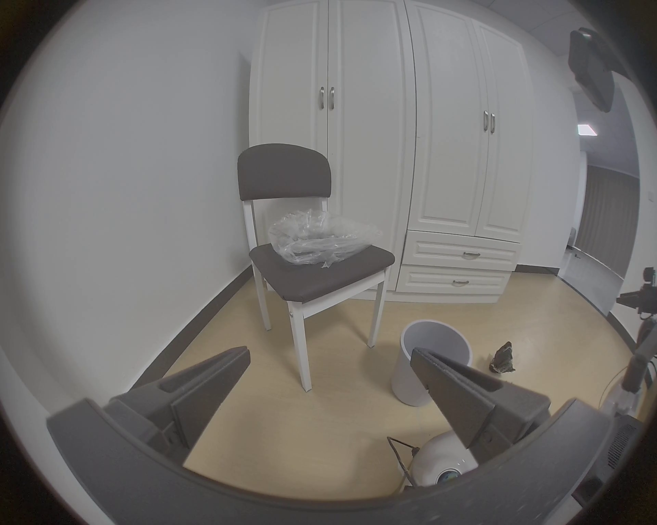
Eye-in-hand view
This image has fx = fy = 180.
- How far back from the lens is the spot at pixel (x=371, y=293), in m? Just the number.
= 1.02
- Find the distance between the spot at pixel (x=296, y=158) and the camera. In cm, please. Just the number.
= 61
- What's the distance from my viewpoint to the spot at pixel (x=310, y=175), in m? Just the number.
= 0.66
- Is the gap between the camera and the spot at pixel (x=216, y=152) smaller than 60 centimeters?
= No.
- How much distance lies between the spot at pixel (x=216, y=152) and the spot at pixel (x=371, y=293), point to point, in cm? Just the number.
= 121
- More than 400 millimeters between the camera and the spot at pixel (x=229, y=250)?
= Yes.
